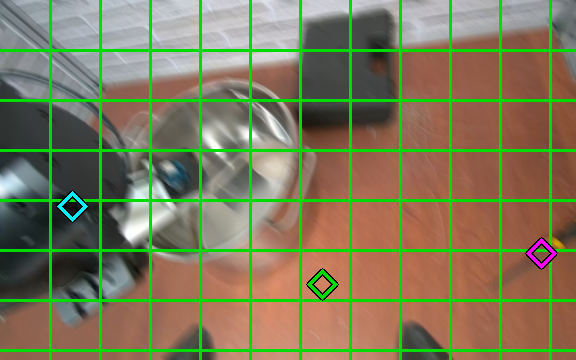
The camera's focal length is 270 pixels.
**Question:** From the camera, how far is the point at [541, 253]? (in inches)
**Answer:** It's roughly 14.2in from the lens.

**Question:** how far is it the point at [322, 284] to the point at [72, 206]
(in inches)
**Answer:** 14.3in

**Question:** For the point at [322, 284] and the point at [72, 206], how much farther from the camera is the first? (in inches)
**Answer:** Looks like 11.3in.

